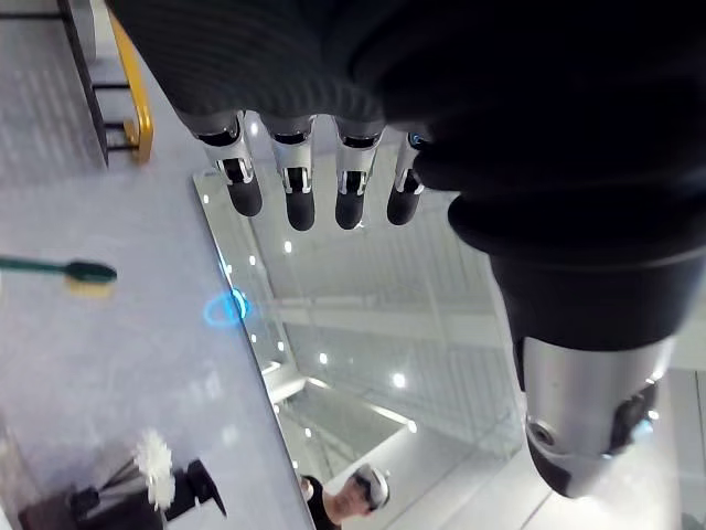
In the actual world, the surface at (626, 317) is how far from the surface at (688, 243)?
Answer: approximately 0.028 metres
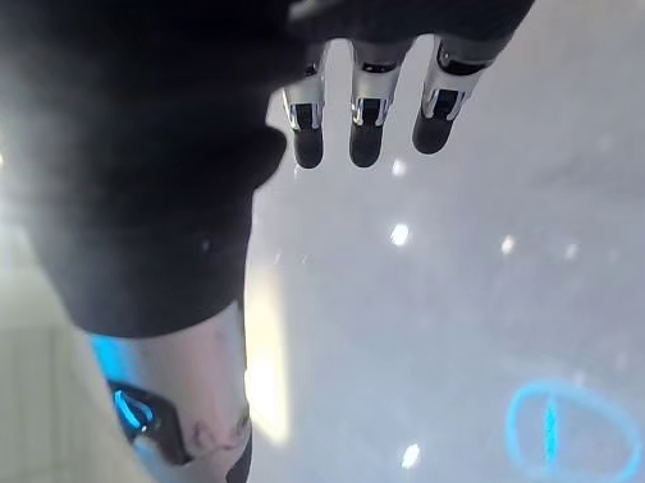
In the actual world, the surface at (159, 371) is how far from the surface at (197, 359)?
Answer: approximately 0.009 metres
